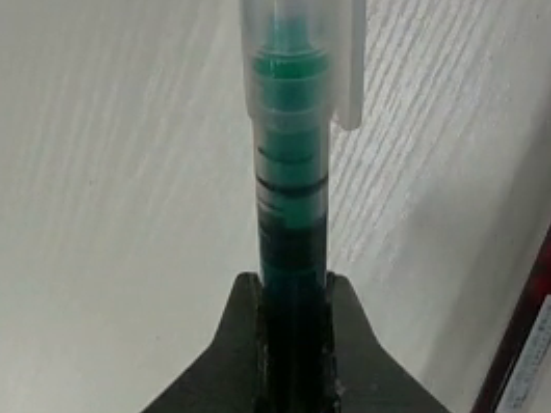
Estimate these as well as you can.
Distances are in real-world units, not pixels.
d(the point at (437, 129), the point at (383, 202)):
0.021 m.
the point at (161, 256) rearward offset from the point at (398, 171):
0.032 m.
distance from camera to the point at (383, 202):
0.186 m.
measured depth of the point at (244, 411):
0.087 m.
